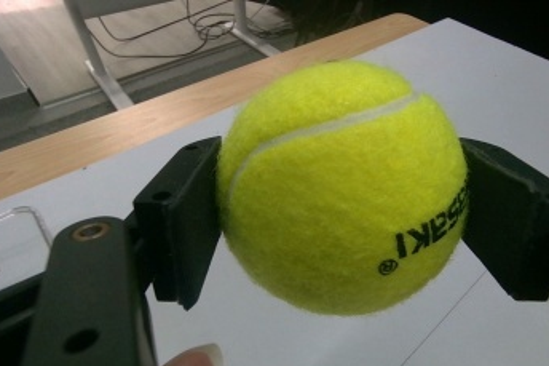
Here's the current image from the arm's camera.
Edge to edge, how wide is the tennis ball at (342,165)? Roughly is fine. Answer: Roughly 65 mm
